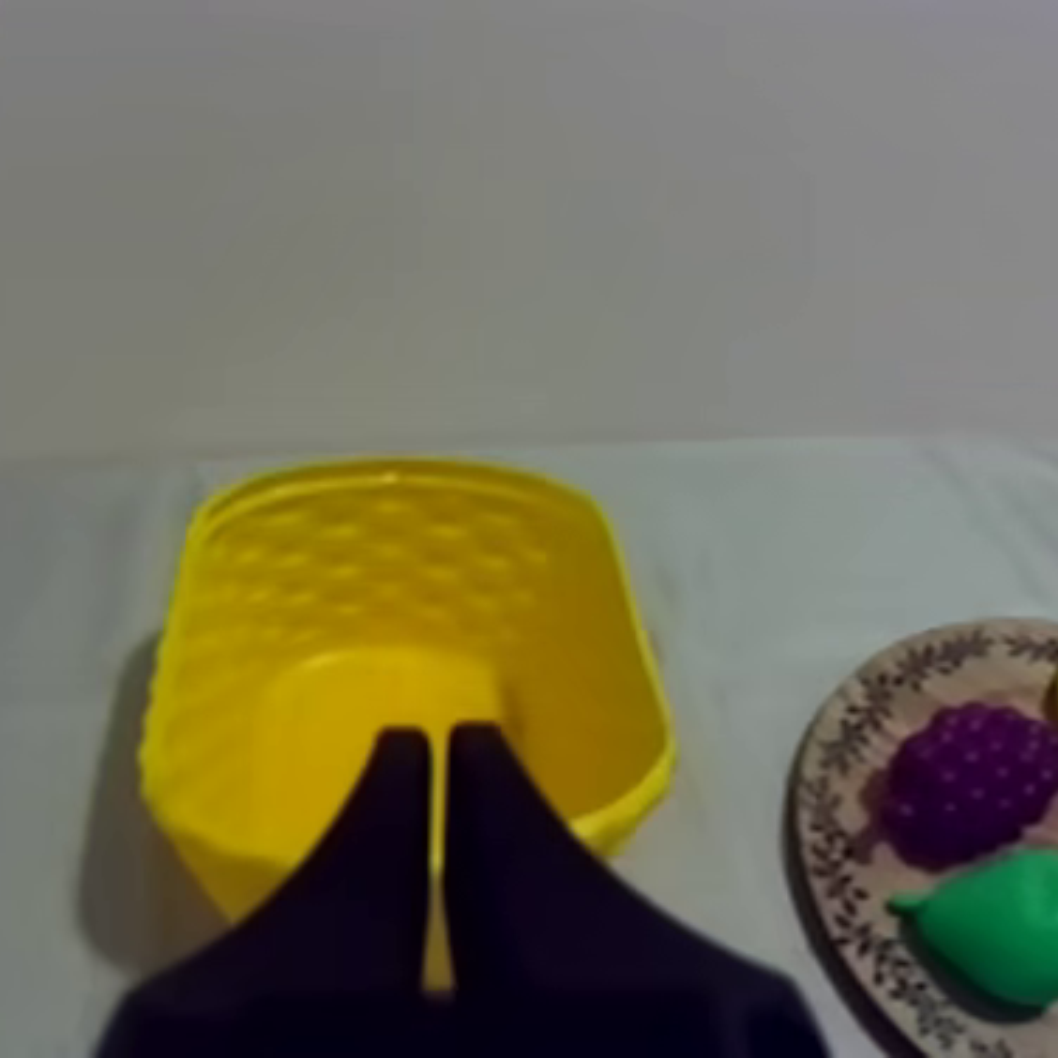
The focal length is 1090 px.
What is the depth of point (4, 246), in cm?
63.0
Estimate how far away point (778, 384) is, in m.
0.727
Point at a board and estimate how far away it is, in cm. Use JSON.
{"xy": [834, 817], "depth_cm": 47.4}
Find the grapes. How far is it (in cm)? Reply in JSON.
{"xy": [974, 772], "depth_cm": 43.8}
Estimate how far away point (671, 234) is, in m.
0.661
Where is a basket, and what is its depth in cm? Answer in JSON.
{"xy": [395, 485], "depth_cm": 52.6}
